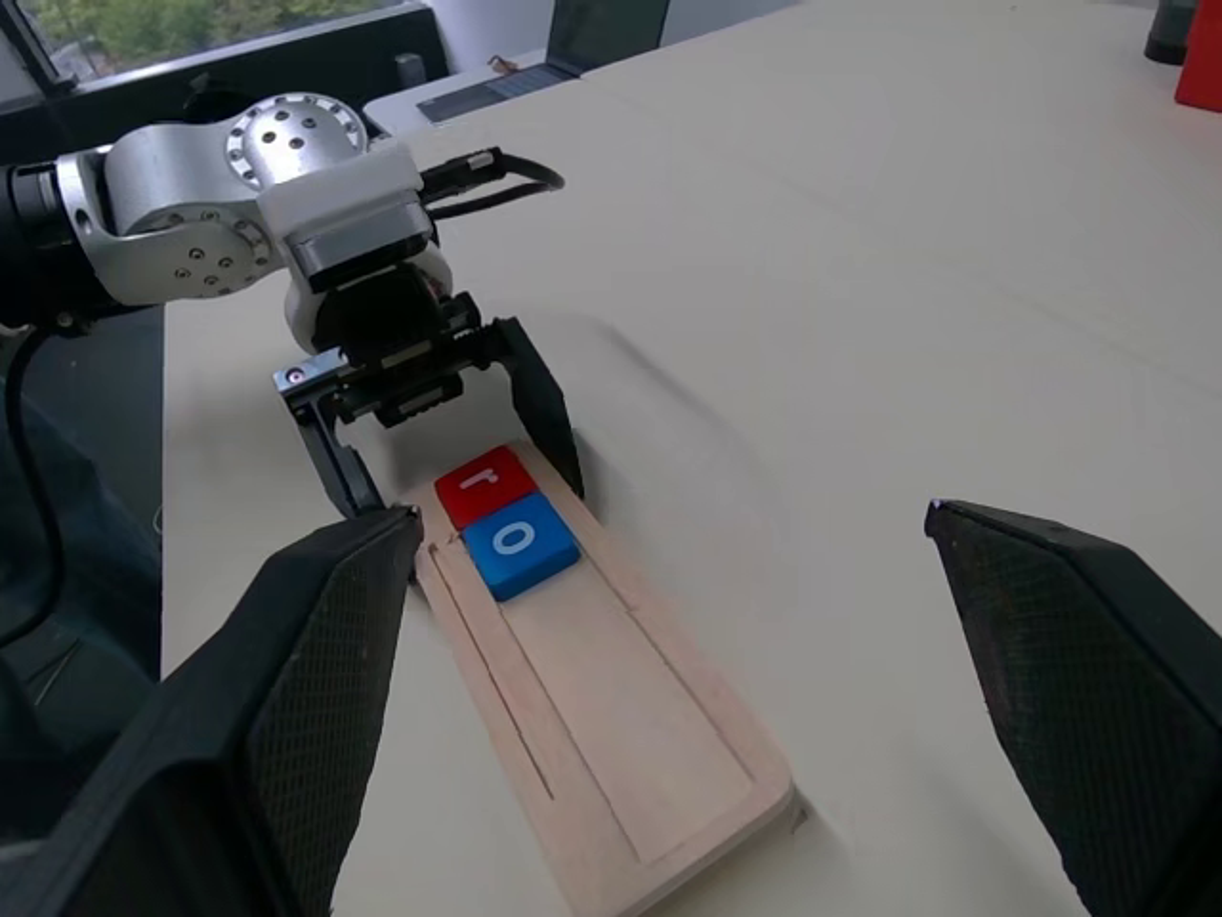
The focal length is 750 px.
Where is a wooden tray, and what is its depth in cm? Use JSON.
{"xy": [642, 768], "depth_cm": 19.4}
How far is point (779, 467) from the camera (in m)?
0.284
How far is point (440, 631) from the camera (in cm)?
26.0
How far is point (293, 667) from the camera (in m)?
0.063
